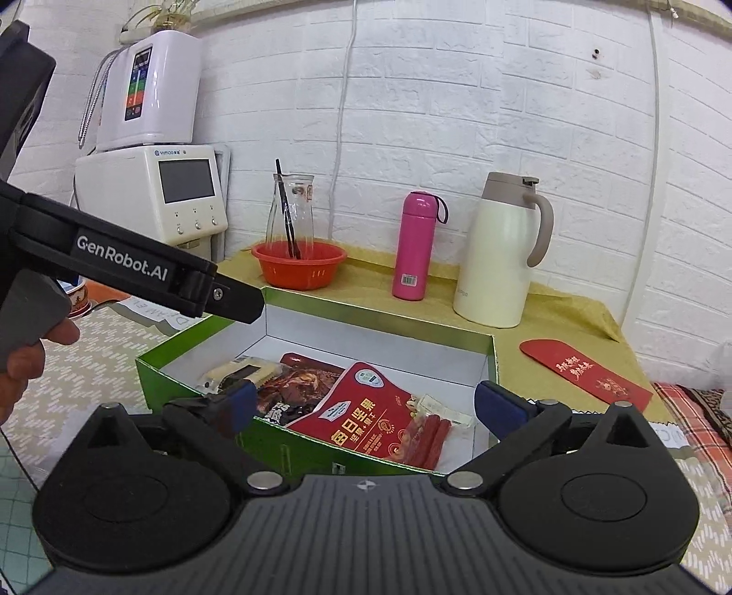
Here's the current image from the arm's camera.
extra camera distance the surface at (116, 175) compared to the surface at (154, 406) ... 350 mm
the surface at (582, 351) camera depth ... 480 mm
the surface at (366, 42) z distance from camera ... 578 mm
the surface at (406, 45) distance from viewpoint ... 558 mm
the surface at (115, 74) z distance from camera ... 539 mm
